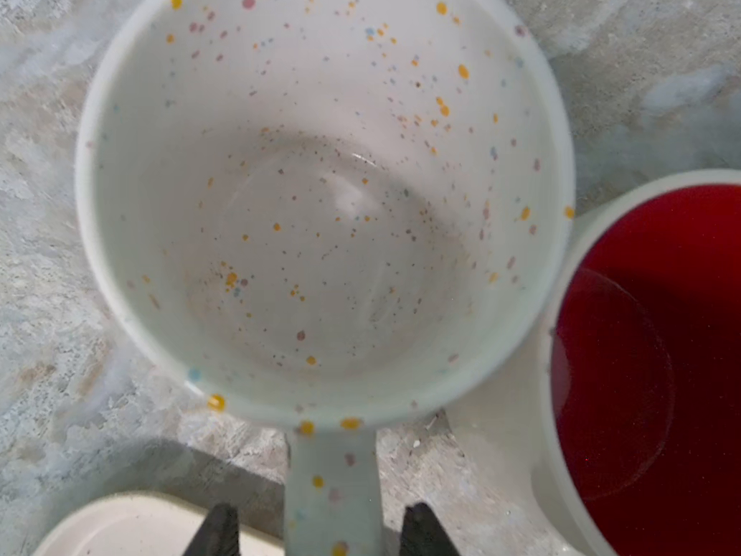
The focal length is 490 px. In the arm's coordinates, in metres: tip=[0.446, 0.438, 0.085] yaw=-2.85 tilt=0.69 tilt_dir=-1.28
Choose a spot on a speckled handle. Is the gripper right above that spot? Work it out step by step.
Speckled handle: pixel (333, 522)
Going straight down, the gripper lands at: (312, 530)
Offset right in the picture ≈ 0.004 m
Offset up in the picture ≈ 0.005 m
Picture right, in the arm's axes = (cos(yaw), sin(yaw)) = (cos(-2.85), sin(-2.85)) = (-0.958, -0.287)
Picture up, in the arm's axes = (-sin(yaw), cos(yaw)) = (0.287, -0.958)
Move = offset right · picture right + offset up · picture up = 0.004 · (-0.958, -0.287) + 0.005 · (0.287, -0.958) = (-0.002, -0.006) m
New position = tip + move = (0.446, 0.438) + (-0.002, -0.006) = (0.444, 0.432) m
Distance to move = √((-0.002)² + (-0.006)²) = 0.006 m
Lined up (within 0.02 m)? 0.006 < 0.02, so yes
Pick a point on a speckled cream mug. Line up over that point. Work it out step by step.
Speckled cream mug: pixel (324, 166)
Going straight down, the gripper lands at: (312, 530)
Offset right in the picture ≈ 0.005 m
Offset up in the picture ≈ 0.096 m
Picture right, in the arm's axes = (cos(yaw), sin(yaw)) = (cos(-2.85), sin(-2.85)) = (-0.958, -0.287)
Picture up, in the arm's axes = (-sin(yaw), cos(yaw)) = (0.287, -0.958)
Move = offset right · picture right + offset up · picture up = 0.005 · (-0.958, -0.287) + 0.096 · (0.287, -0.958) = (0.023, -0.093) m
New position = tip + move = (0.446, 0.438) + (0.023, -0.093) = (0.469, 0.345) m
Distance to move = √(0.023² + (-0.093)²) = 0.096 m
Already lined up (within 0.02 m)? 0.096 ≥ 0.02, so no
